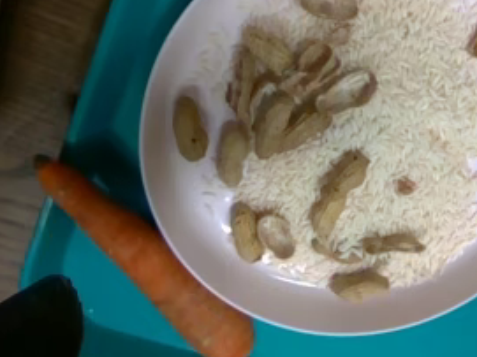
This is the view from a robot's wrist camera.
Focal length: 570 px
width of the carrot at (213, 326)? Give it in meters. 0.020 m
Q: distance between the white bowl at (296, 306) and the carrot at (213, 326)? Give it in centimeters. 4.0 cm
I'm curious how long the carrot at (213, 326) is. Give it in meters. 0.124 m
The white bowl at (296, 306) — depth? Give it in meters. 0.263 m
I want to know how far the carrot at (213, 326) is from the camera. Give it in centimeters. 24.5 cm
